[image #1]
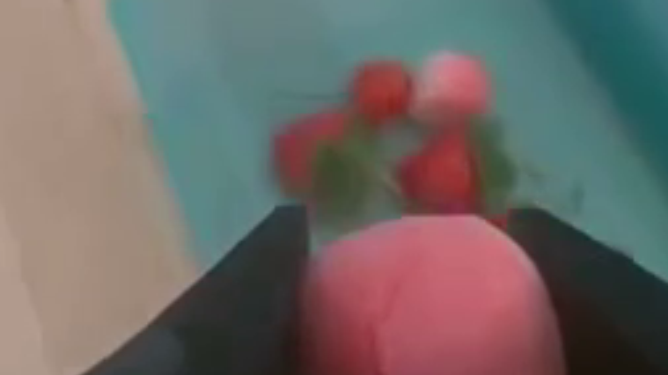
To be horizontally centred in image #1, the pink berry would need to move left.
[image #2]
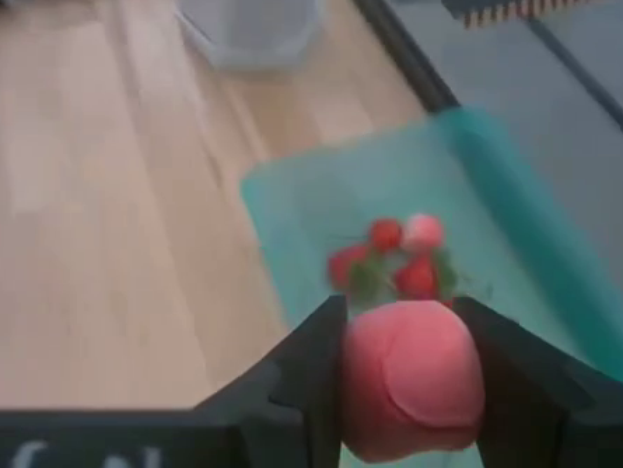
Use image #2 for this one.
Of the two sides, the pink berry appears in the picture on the right.
